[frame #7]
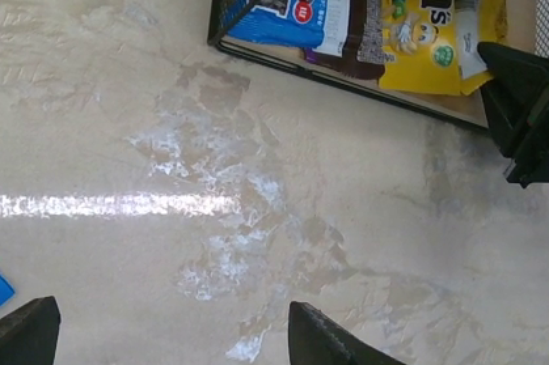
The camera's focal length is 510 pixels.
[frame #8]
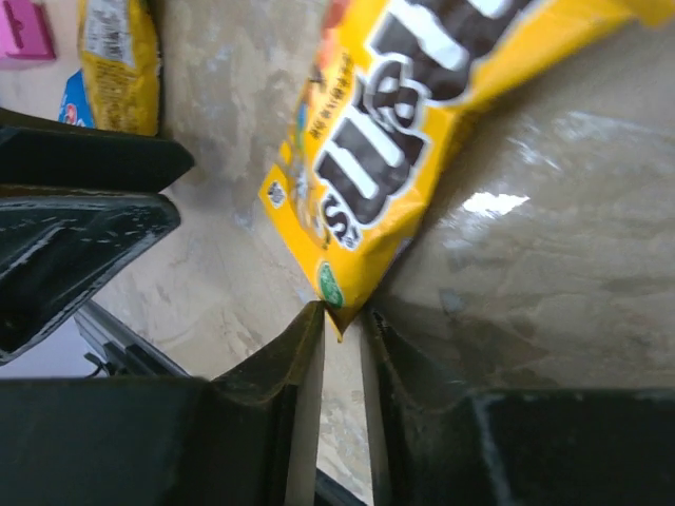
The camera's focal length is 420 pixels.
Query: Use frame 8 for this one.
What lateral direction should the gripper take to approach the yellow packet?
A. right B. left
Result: B.
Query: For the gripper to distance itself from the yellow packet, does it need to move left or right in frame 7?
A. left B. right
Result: A.
